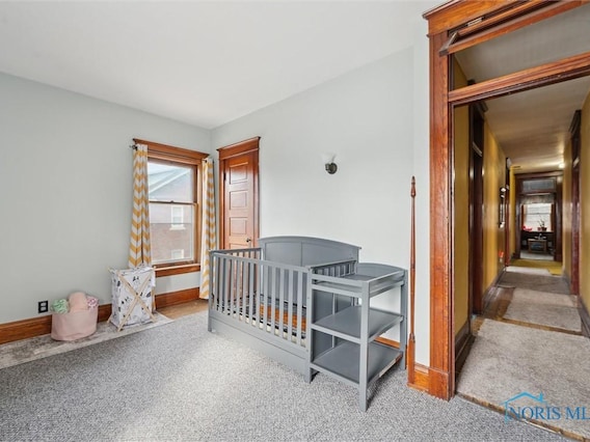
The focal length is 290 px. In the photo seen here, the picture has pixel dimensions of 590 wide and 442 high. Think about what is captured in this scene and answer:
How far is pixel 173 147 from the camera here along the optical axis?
4.08 meters

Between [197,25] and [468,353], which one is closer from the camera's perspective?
[197,25]

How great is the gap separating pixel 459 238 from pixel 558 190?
7407 mm

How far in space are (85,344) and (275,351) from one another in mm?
1906

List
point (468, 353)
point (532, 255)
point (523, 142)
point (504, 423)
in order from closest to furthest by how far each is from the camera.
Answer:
point (504, 423), point (468, 353), point (523, 142), point (532, 255)

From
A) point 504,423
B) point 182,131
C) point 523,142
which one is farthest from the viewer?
point 523,142

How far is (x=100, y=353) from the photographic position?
8.39 feet

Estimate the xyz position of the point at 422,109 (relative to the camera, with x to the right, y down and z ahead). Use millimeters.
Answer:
(890, -786, 2089)

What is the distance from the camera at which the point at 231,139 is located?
423cm

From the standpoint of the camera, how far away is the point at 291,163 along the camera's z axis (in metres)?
3.46

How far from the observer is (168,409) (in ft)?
5.93

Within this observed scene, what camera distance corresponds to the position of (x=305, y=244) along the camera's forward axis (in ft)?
10.5

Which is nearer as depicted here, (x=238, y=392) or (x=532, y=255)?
(x=238, y=392)

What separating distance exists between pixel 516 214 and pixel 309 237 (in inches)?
350

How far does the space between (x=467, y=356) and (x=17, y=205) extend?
4534 millimetres

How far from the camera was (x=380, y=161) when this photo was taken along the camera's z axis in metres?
2.66

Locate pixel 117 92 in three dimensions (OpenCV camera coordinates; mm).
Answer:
(-2023, -1462, 3227)

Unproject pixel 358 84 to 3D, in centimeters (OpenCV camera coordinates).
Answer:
(61, -131, 282)

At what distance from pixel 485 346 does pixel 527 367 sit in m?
0.42

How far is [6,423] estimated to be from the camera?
1646mm

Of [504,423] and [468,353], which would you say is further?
[468,353]

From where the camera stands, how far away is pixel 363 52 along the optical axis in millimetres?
2572

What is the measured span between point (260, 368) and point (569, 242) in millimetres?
5862
